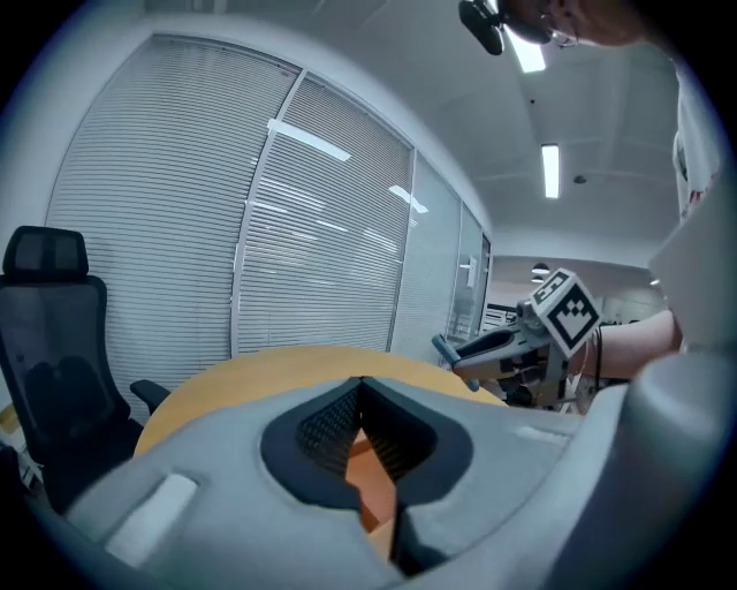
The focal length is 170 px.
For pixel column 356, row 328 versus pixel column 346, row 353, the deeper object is pixel column 356, row 328.
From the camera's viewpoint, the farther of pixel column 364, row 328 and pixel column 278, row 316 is pixel column 364, row 328.
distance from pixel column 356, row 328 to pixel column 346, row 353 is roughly 34.3 centimeters
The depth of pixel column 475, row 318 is 298.7 centimeters.
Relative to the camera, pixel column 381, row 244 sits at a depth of 119.5 centimeters.
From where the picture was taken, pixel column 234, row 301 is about 66.0 centimeters away.
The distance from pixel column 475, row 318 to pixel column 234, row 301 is 355.9 centimeters.
